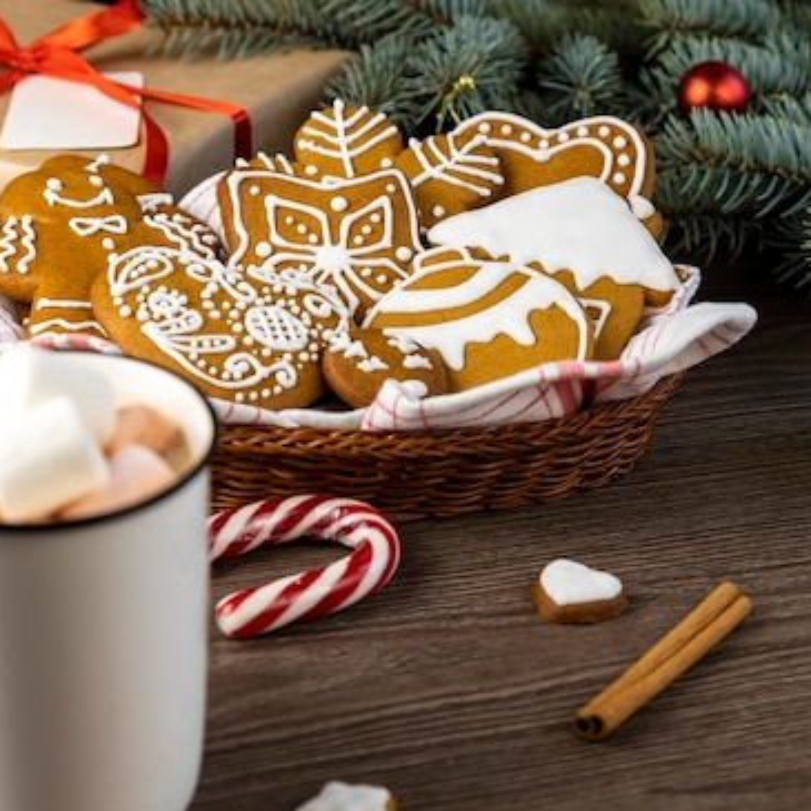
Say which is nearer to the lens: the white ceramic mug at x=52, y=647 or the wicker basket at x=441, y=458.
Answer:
white ceramic mug
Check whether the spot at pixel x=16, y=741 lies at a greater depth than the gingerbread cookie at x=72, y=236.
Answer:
No.
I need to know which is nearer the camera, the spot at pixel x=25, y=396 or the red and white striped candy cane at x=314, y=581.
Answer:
spot at pixel x=25, y=396
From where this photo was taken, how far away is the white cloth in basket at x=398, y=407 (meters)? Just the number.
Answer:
0.823
